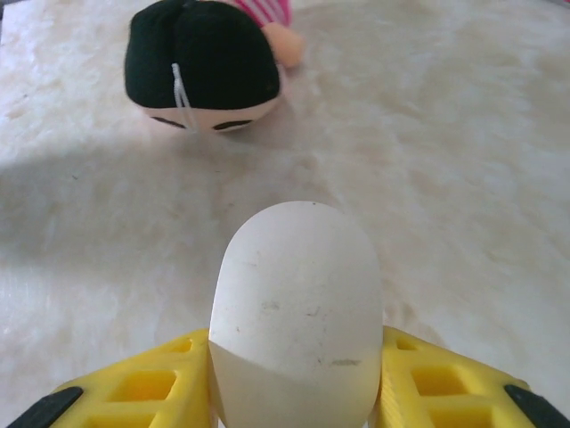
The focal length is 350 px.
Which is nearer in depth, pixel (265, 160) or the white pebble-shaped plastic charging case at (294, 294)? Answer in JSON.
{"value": "white pebble-shaped plastic charging case at (294, 294)"}
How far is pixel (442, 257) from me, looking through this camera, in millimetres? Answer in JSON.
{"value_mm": 233}
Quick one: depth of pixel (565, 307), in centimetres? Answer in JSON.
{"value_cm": 21.2}
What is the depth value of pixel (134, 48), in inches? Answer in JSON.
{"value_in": 9.3}
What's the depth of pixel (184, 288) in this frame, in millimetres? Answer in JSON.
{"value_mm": 237}
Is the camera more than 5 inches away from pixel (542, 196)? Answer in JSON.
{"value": true}
